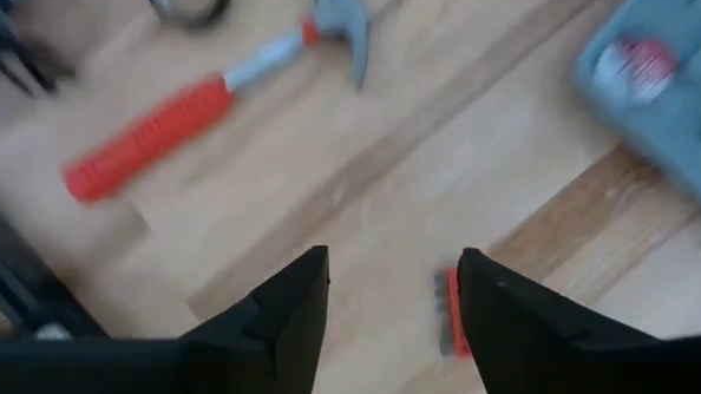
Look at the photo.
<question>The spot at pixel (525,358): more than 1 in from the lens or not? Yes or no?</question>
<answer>Yes.</answer>
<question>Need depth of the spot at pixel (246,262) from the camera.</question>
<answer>21.8 cm.</answer>
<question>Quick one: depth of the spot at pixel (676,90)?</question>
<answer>18.7 cm.</answer>
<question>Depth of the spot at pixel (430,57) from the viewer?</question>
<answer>20.5 cm.</answer>
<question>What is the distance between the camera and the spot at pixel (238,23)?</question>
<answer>20.7 cm.</answer>
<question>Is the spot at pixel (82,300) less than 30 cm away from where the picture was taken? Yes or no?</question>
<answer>Yes.</answer>
